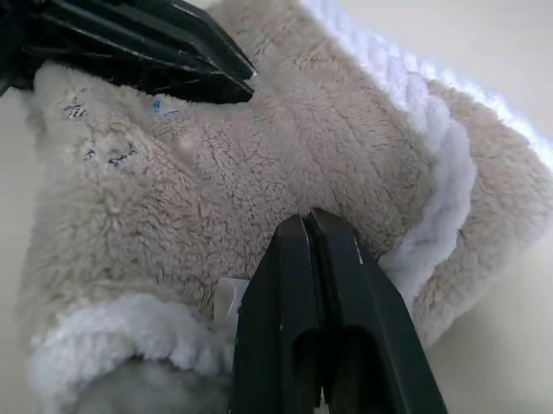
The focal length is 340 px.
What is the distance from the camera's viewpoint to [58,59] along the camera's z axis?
0.333 feet

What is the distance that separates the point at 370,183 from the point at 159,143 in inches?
2.29

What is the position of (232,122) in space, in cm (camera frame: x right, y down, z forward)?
(-1.3, -2.7, 10.9)

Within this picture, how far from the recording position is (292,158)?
101mm

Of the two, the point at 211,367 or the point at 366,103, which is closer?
the point at 211,367

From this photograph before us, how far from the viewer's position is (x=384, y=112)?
0.094 m

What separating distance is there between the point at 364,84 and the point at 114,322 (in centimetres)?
8.8

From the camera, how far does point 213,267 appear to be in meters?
0.084

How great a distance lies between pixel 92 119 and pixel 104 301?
50 mm

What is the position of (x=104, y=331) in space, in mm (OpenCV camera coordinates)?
(-29, 22, 59)

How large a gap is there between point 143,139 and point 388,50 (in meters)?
0.078

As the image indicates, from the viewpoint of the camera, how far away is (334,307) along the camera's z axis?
0.197 ft

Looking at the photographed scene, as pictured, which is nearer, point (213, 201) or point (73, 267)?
point (73, 267)

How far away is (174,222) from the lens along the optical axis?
85 millimetres

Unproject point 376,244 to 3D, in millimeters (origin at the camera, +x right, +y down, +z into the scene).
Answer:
(26, 10, 86)

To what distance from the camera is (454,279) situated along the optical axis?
0.074 metres

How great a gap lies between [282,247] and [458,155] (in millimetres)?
48

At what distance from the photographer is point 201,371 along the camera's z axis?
0.062 meters

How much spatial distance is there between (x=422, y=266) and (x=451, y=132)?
0.035 m

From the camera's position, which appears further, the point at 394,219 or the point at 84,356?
the point at 394,219

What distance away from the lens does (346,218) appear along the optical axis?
90 mm
